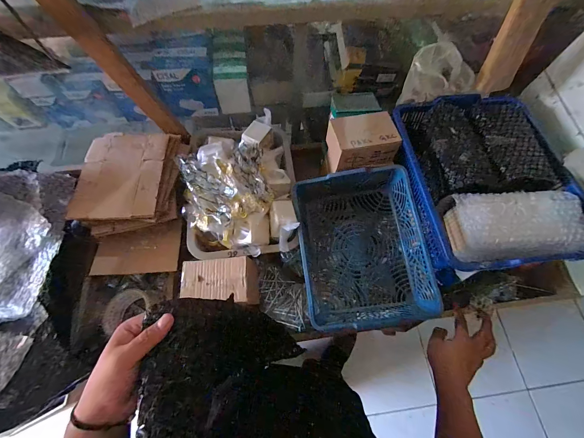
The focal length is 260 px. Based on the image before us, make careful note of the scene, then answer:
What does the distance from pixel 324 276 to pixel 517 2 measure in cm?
53.9

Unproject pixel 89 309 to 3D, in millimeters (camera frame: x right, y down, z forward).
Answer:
(-419, 187, 541)

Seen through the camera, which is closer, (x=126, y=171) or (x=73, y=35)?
(x=73, y=35)

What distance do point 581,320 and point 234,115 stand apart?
175.4 cm

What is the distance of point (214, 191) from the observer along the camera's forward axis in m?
0.528

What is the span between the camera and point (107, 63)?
0.435 metres

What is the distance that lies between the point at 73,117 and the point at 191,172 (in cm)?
31.4

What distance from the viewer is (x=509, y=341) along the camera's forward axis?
3.966ft

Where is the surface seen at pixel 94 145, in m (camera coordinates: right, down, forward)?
(-0.417, -0.155, 0.553)

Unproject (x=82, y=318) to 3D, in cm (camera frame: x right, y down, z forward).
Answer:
(-42.3, 20.2, 53.0)

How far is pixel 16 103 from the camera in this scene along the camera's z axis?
530 millimetres

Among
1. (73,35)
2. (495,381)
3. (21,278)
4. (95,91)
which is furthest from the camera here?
(495,381)

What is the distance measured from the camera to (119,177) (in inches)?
20.33

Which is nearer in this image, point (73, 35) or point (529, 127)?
point (73, 35)

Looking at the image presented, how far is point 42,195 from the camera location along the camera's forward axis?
18.74 inches

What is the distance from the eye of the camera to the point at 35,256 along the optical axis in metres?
0.469

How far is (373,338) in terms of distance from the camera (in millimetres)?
1022

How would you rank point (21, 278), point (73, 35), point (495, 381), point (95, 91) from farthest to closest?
point (495, 381) → point (95, 91) → point (21, 278) → point (73, 35)

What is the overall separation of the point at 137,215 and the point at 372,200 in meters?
0.474

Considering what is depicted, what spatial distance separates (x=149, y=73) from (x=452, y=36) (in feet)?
2.144

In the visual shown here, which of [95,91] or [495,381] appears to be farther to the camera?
[495,381]

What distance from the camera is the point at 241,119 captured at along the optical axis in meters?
0.652

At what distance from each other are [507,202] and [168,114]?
0.662m
